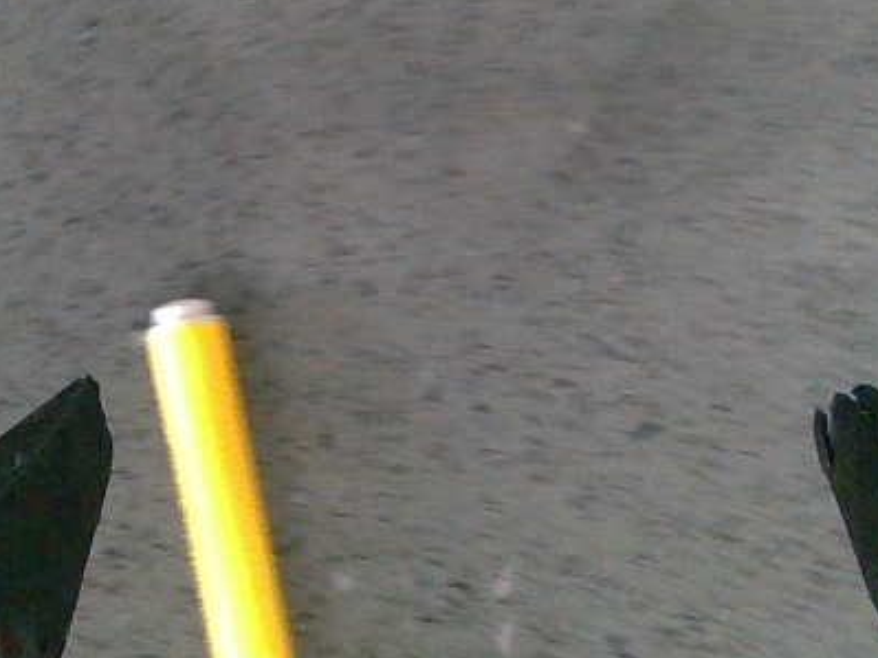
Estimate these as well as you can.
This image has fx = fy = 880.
With respect to the fingers, the yellow pen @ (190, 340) is located on the left.
Only counting the approach direction, the yellow pen is forward of the fingertip plane by seven centimetres.
